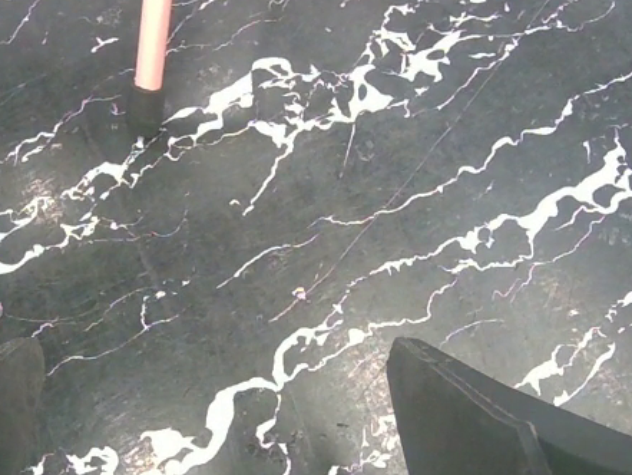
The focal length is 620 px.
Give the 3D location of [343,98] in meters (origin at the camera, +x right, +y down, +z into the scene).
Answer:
(0.012, -0.071, 0.328)

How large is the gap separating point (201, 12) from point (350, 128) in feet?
0.366

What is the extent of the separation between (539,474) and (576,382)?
0.212 m

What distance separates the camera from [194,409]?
271 mm

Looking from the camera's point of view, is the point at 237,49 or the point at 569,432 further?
the point at 237,49

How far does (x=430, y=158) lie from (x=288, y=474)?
163mm

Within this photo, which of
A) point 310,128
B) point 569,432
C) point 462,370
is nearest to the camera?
point 569,432

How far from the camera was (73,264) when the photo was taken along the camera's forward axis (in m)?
0.295

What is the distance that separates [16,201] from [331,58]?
18.2cm

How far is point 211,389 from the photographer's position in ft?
0.898

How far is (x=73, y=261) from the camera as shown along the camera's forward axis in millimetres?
296

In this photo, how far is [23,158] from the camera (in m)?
0.317

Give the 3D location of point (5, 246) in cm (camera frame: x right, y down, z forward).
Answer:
(-15.9, 0.4, 29.8)

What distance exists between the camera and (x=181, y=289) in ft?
0.954

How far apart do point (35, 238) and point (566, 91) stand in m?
0.274

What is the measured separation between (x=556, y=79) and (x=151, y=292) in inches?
8.87

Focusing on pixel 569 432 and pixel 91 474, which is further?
pixel 91 474

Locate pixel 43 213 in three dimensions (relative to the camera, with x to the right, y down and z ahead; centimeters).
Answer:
(-14.1, -1.3, 30.5)

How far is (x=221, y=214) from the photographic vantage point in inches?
12.00

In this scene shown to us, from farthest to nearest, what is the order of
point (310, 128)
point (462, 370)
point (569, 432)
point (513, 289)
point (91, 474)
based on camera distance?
point (310, 128) > point (513, 289) > point (91, 474) > point (462, 370) > point (569, 432)

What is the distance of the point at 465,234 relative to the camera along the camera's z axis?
0.989 feet

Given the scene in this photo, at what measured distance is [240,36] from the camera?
343 mm
